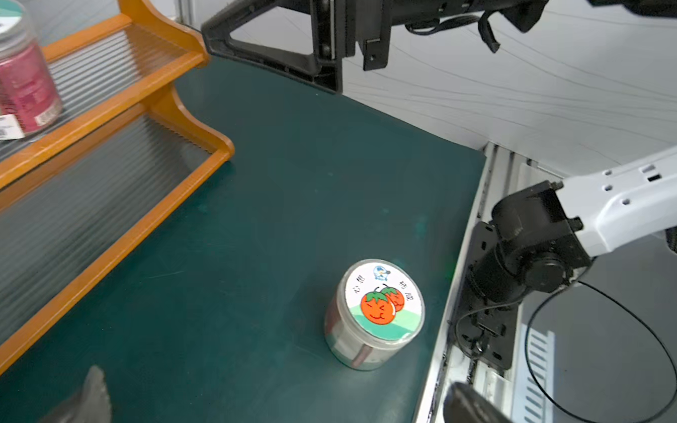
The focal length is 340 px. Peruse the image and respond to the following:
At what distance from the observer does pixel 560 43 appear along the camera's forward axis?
1.860 ft

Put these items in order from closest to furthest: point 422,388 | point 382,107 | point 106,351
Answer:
point 106,351
point 422,388
point 382,107

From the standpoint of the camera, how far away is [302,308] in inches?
16.08

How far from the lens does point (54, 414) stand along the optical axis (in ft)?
0.219

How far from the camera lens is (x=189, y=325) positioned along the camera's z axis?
0.359m

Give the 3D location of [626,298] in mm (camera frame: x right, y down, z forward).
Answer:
(386, 112, 544)

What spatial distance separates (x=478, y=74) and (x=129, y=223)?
600 mm

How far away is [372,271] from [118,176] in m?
0.372

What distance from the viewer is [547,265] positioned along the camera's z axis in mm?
382

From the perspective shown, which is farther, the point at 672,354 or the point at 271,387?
the point at 672,354

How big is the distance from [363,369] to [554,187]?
265 mm

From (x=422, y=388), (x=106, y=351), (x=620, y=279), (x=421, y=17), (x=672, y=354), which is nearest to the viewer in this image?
(x=421, y=17)

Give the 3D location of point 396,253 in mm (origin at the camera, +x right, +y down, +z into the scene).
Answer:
(76, 55, 493)

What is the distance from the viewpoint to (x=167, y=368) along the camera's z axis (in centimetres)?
32.7

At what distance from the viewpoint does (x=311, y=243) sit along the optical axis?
467 mm

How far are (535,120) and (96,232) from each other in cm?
70.9

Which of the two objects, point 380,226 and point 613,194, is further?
point 380,226

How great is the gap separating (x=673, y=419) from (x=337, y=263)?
0.398 m

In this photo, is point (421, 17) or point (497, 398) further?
point (497, 398)

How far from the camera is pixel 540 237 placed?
0.374m

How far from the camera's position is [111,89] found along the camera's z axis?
1.122 ft

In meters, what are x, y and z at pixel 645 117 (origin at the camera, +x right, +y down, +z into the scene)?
(0.448, -0.132, 0.596)
